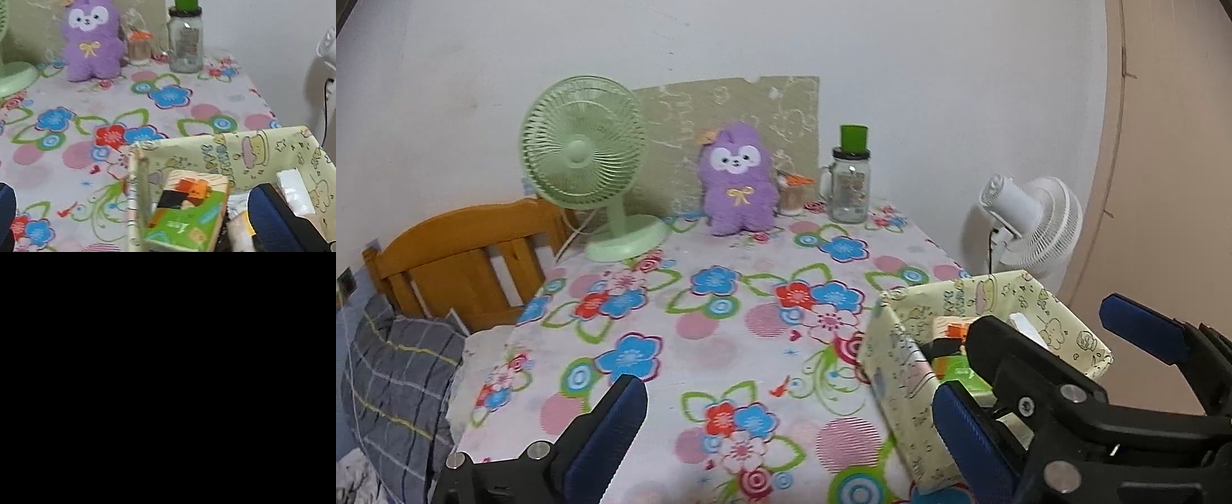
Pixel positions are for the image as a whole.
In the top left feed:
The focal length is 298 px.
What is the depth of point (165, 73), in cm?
64.9
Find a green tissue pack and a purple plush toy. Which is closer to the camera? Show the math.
Green tissue pack: at (189, 219), depth: about 21.2 cm
Purple plush toy: at (91, 36), depth: about 62.7 cm
Compare the depths: 21.2 < 62.7
Closer: green tissue pack
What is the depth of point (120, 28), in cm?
72.6
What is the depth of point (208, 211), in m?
0.213
